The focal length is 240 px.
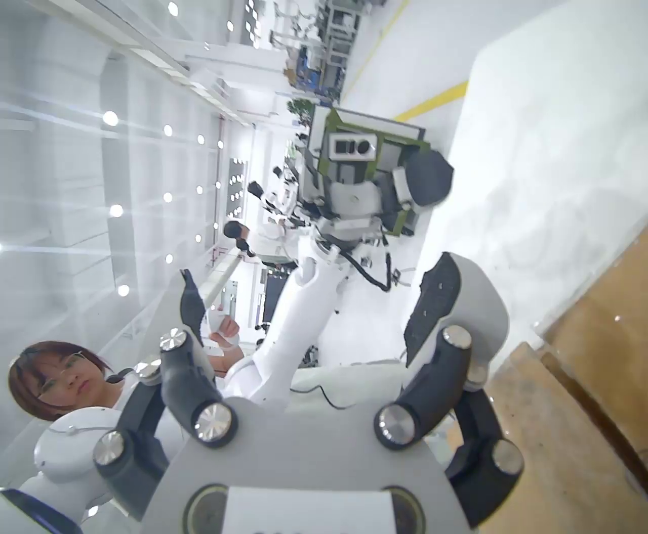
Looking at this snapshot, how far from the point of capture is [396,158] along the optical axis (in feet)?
5.258

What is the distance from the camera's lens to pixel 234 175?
6.964 meters

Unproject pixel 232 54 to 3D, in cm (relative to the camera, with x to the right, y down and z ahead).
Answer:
(-179.4, -447.6, 504.0)

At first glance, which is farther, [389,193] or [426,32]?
[426,32]

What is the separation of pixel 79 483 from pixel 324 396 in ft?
1.719

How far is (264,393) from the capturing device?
38.8 centimetres

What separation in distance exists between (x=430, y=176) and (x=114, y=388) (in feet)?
2.951

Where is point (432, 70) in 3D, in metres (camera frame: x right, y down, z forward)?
(0.898, -1.431, 1.723)

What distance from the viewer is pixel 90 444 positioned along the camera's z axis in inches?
12.29

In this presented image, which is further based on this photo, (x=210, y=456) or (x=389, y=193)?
(x=389, y=193)

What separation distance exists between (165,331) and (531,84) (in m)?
0.466

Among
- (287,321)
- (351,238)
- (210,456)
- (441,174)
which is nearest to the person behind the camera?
(210,456)

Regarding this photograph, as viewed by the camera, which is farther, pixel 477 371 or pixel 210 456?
pixel 477 371

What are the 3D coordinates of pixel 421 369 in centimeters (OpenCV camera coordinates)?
(3.1, 3.2, 6.7)

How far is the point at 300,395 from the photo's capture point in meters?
0.647

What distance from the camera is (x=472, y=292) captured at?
76 mm

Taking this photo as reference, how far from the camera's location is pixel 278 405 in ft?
1.288

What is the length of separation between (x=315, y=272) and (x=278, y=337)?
0.408 ft

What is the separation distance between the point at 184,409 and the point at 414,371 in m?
0.065

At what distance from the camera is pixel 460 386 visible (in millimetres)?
62

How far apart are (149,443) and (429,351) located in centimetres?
8.4

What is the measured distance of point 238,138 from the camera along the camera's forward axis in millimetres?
6729

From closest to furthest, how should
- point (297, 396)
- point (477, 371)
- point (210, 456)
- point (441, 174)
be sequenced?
point (210, 456), point (477, 371), point (441, 174), point (297, 396)
